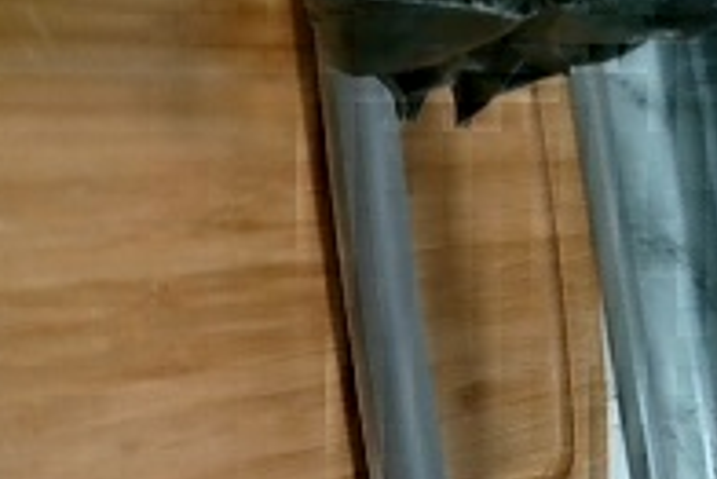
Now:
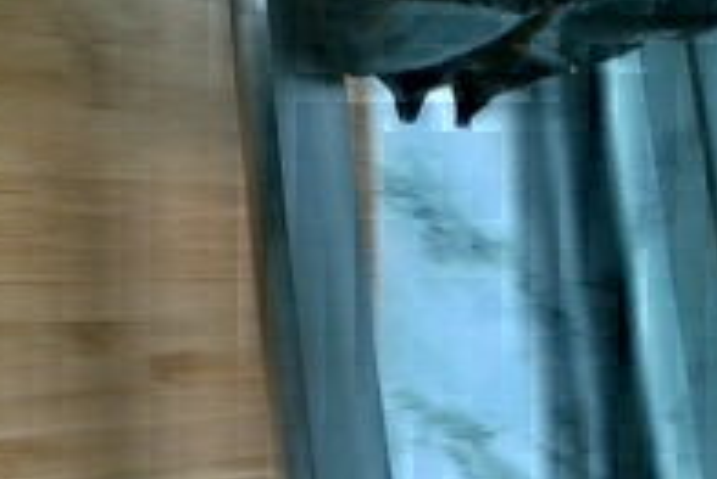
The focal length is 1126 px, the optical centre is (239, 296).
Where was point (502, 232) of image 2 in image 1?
[681, 235]
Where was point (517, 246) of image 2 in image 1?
[692, 247]
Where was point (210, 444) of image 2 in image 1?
[511, 453]
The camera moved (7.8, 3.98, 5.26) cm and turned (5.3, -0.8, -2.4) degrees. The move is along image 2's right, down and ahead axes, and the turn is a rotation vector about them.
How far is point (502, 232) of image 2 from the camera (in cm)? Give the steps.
In image 1: (681, 235)
Lens distortion: small
With the camera's turn undone = (681, 235) rotated by (-5.3, 0.8, 2.4) degrees = (699, 358)
Disparity in x = 699 - 502 = 197 px
Pixels from centre = 699 - 239 = 460 px
Depth = (focal length · move right - pixels from centre · move ahead) / disparity = (1126 · 7.8 - 460 · 5.26) / 197 = (8782.8 - 2419.6) / 197 = 6363.2 / 197 = 32.3 cm
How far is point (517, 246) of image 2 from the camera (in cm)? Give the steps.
In image 1: (692, 247)
Lens distortion: small
With the camera's turn undone = (692, 247) rotated by (-5.3, 0.8, 2.4) degrees = (710, 371)
Disparity in x = 710 - 517 = 193 px
Pixels from centre = 710 - 239 = 471 px
Depth = (focal length · move right - pixels from centre · move ahead) / disparity = (1126 · 7.8 - 471 · 5.26) / 193 = (8782.8 - 2477.46) / 193 = 6305.34 / 193 = 32.7 cm
